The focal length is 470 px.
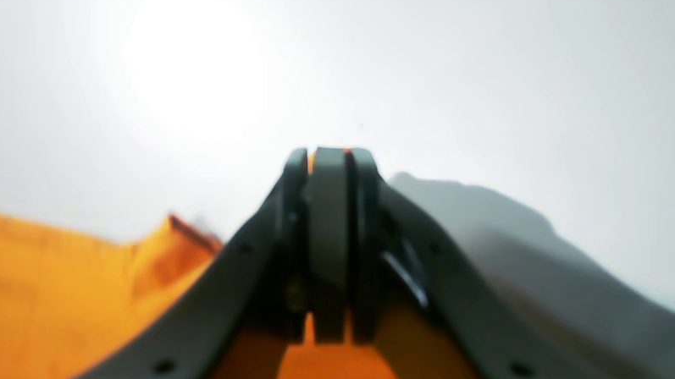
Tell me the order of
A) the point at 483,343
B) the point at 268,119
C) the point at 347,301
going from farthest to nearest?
the point at 268,119 > the point at 347,301 > the point at 483,343

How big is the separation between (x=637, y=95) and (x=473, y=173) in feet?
0.17

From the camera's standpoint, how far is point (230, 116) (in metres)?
0.20

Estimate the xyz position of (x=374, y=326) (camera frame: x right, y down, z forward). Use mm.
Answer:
(8, 29, 97)

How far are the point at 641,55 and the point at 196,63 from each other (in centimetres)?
16.8

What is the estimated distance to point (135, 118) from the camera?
0.22 metres

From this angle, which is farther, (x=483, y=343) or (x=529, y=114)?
(x=529, y=114)

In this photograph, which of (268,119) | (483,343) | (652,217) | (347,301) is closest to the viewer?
(483,343)

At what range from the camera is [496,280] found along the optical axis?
0.15 m

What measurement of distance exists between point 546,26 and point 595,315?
90 millimetres

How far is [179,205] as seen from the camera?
0.671 feet

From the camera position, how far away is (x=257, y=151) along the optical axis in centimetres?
19.0

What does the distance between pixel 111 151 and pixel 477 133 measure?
0.559ft

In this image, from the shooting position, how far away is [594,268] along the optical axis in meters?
0.14

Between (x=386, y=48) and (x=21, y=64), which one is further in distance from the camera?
(x=21, y=64)

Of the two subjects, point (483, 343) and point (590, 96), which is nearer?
point (483, 343)

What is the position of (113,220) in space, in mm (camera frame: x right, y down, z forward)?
(-105, 15, 218)

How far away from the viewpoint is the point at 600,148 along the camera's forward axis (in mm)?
139

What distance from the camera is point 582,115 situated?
14.2cm

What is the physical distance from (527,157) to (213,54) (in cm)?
13.5

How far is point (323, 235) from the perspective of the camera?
9.1cm

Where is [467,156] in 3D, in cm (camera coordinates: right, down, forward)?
(4.3, -1.1, 15.5)

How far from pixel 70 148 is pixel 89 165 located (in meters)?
0.02
